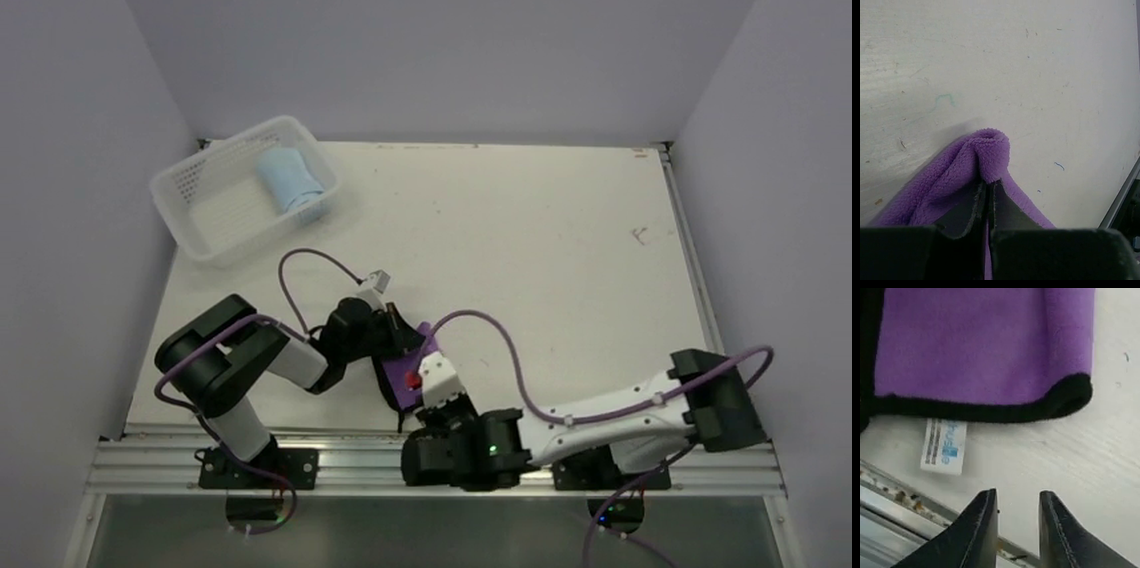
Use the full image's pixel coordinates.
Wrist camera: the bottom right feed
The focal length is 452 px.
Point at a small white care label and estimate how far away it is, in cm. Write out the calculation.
Position in the image: (941, 445)
Endpoints: (923, 444), (964, 449)
Apparent span = √((964 - 923)² + (449 - 444)²) = 41 px
Physical span ≈ 2.1 cm
Depth = focal length × physical span / apparent span = 452 × 2.1 / 41 = 23.2 cm
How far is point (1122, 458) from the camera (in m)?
0.262
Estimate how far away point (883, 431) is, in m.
0.238
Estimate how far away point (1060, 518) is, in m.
0.116
